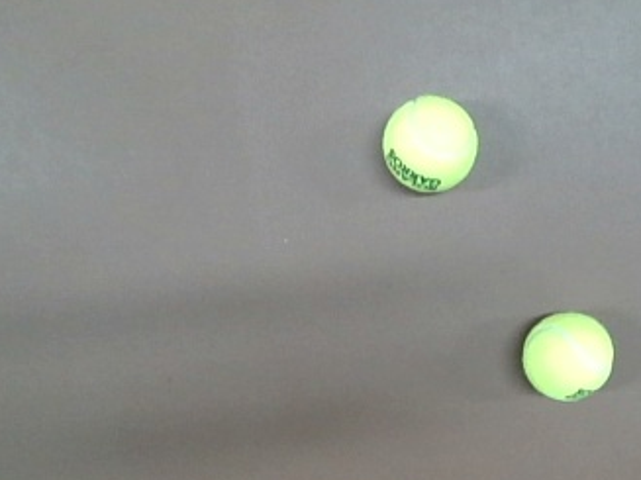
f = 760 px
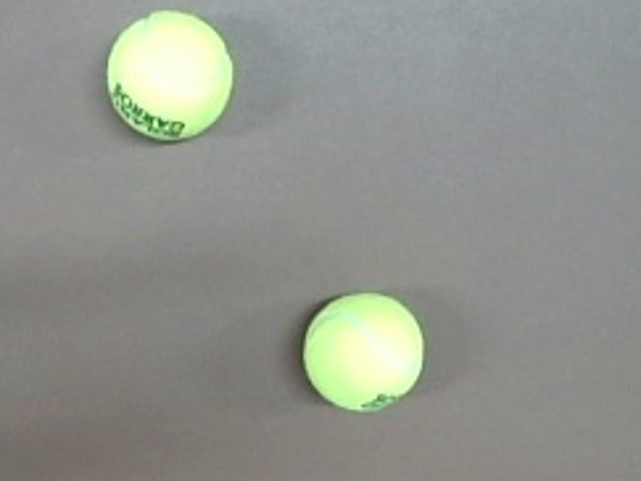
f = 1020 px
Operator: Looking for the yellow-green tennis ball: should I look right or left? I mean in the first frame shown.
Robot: right
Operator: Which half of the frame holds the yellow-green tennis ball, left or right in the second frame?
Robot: left
